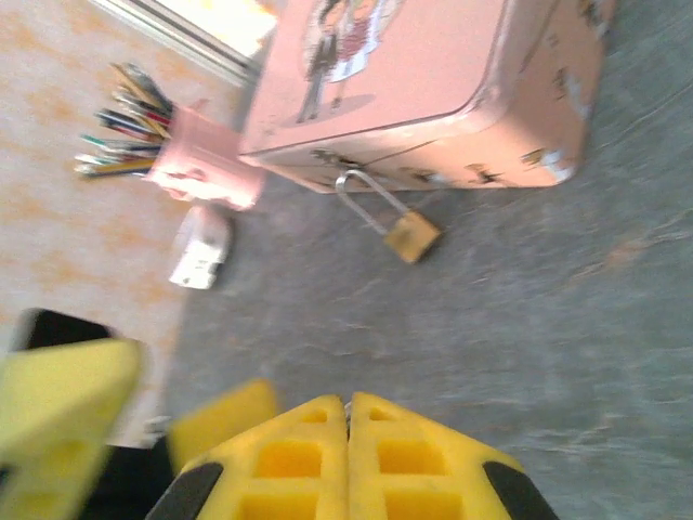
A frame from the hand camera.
depth of pixel x=369, y=178	28 centimetres
nearest to cam (pixel x=54, y=378|pixel x=329, y=473)	pixel x=329, y=473
farther from camera (pixel x=664, y=258 vs pixel x=43, y=449)	pixel x=664, y=258
straight-line distance pixel x=152, y=268 to pixel x=43, y=449	59 centimetres
pixel x=152, y=268 or pixel x=631, y=228 nearer camera	pixel x=631, y=228
